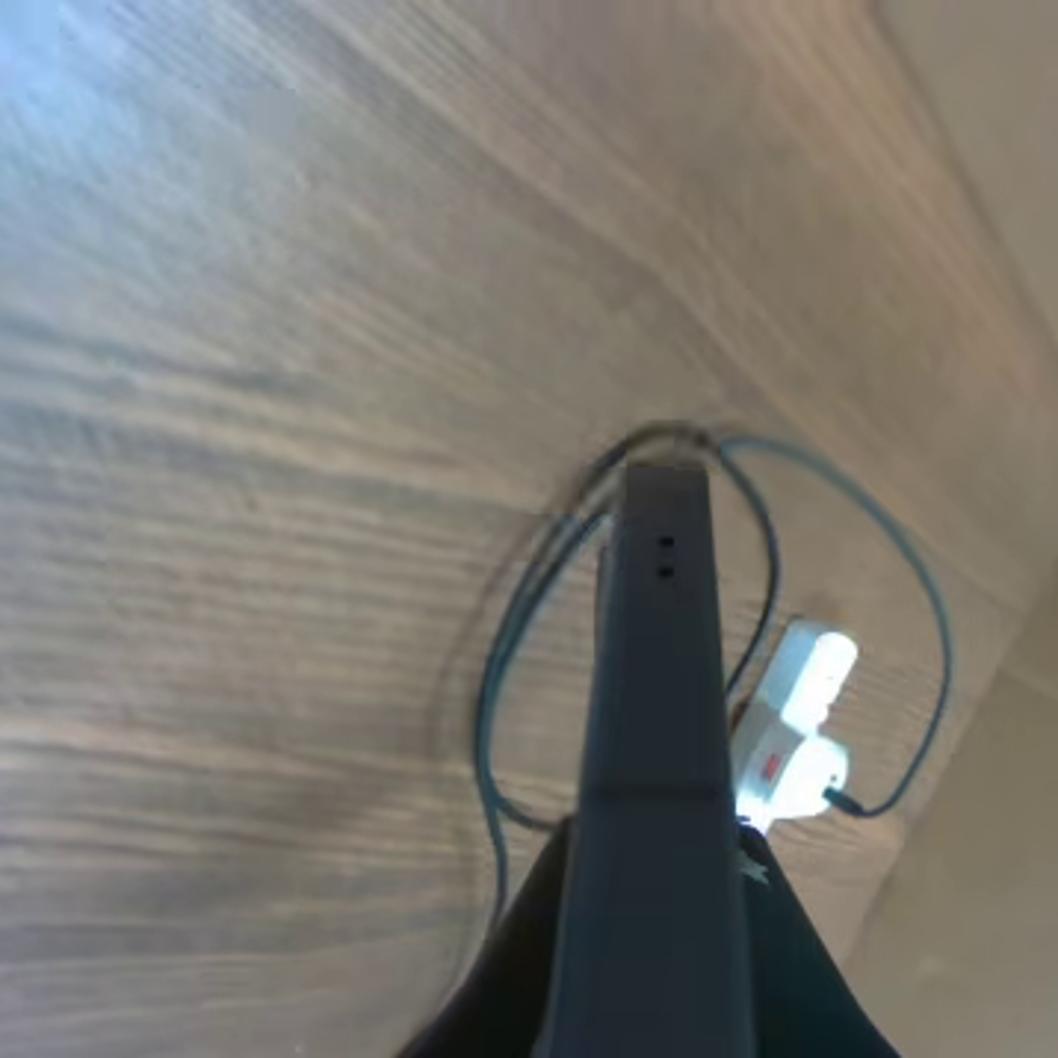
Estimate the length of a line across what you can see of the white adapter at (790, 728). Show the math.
Actual span ≈ 11.2 cm
Edges: (784, 815), (799, 621)
Span in pixels = √((799 - 784)² + (815 - 621)²) = 195 px
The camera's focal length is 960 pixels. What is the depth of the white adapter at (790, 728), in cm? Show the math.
Depth = focal length · actual span / span in pixels = 960 · 11.2 / 195 = 55.1 cm
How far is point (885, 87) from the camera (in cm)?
44.2
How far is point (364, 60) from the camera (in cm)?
27.1
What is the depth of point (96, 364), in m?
0.252
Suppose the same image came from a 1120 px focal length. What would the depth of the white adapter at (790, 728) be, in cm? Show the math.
Depth = focal length · actual span / span in pixels = 1120 · 11.2 / 195 = 64.3 cm
